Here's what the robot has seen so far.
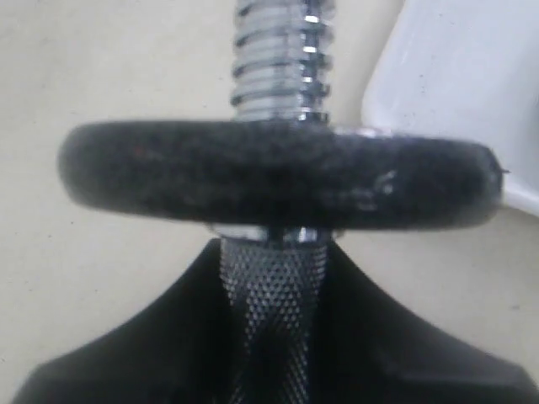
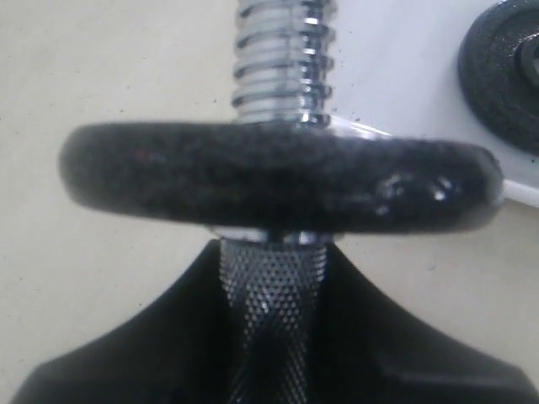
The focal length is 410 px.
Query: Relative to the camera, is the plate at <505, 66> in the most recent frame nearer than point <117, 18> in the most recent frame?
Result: Yes.
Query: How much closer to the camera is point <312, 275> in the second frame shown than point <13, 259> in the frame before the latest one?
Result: 0.116 metres.
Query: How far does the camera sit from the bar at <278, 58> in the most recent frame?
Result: 0.086 metres.
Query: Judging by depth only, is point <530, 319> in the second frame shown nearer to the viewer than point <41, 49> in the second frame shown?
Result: Yes.
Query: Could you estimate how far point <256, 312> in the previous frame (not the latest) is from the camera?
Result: 0.087 metres.
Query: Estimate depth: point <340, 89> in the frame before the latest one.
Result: 0.233 metres.
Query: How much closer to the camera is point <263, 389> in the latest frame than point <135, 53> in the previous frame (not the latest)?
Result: 0.168 metres.
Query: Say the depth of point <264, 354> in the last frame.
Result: 0.088 metres.
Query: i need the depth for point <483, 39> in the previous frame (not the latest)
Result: 0.234 metres.
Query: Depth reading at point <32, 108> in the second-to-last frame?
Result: 0.243 metres.
